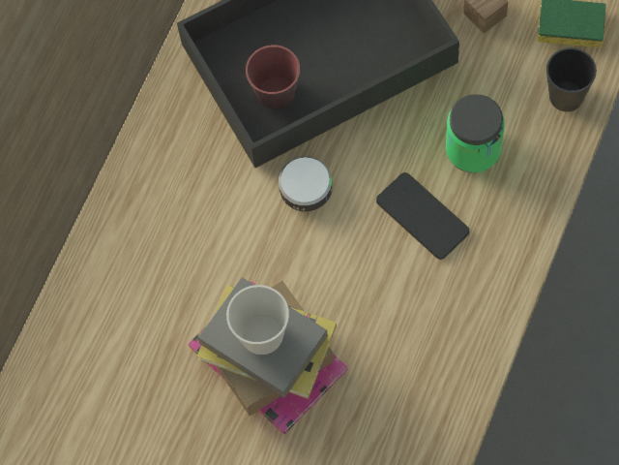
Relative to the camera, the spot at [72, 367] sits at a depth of 2.86 m.
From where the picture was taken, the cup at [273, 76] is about 3.02 m away.
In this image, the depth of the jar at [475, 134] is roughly 2.85 m.
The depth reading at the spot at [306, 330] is 2.75 m.
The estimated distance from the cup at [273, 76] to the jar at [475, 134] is 0.38 m.
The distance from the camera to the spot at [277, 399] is 2.81 m.
